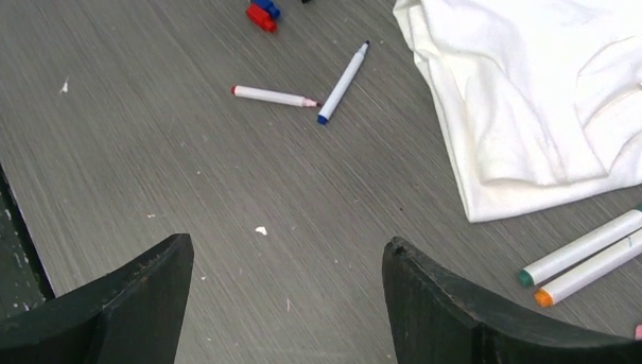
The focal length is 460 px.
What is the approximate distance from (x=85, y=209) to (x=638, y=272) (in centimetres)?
45.0

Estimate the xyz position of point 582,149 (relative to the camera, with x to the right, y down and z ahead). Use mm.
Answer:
(179, -23, 326)

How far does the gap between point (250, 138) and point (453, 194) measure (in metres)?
0.179

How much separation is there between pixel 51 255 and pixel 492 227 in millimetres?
386

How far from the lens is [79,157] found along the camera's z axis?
44.1 centimetres

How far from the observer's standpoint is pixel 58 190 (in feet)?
1.421

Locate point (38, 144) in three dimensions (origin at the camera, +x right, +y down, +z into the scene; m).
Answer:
(-0.292, -0.039, 0.456)

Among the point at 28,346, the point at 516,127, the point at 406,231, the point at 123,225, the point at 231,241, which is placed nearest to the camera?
the point at 28,346

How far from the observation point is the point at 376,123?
1.280 ft

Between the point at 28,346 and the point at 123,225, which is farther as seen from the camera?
the point at 123,225

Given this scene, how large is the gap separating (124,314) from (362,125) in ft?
1.048

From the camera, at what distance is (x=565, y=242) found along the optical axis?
1.095ft

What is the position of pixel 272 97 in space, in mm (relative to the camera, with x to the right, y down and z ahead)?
(-44, -76, 411)

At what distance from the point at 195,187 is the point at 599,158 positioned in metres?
0.314

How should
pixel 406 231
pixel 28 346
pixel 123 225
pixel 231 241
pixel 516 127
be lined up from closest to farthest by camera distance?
pixel 28 346 → pixel 516 127 → pixel 406 231 → pixel 231 241 → pixel 123 225

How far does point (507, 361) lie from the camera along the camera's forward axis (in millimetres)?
64

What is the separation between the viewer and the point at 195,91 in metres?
0.437

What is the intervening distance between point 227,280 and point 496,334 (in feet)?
1.061

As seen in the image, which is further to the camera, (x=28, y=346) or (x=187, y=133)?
(x=187, y=133)

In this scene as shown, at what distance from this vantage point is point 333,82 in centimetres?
41.0

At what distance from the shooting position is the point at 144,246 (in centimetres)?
39.6

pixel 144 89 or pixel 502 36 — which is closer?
pixel 502 36

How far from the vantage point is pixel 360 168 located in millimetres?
380
